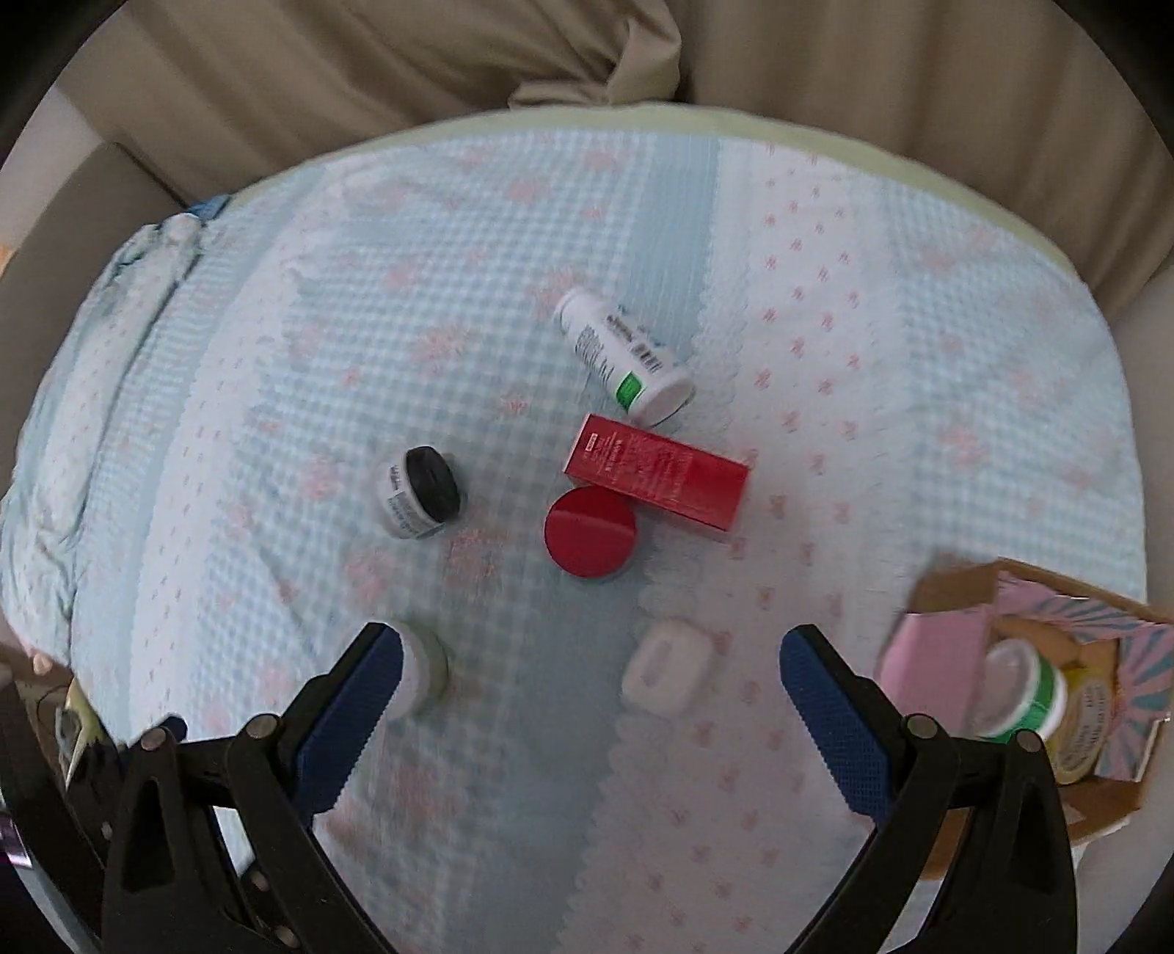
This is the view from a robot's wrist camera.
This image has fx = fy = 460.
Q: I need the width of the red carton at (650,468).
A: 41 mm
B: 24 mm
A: A
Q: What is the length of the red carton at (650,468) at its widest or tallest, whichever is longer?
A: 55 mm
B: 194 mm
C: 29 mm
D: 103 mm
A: D
